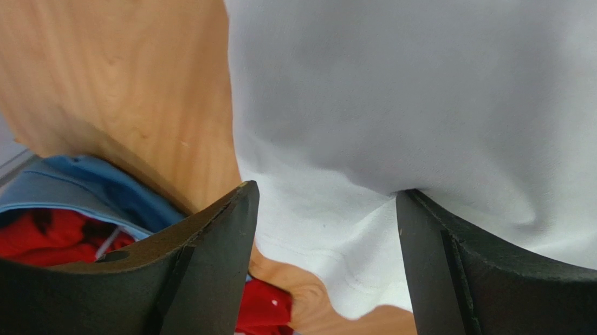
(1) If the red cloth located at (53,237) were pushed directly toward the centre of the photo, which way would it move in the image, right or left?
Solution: Right
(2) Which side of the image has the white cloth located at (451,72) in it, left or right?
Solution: Right
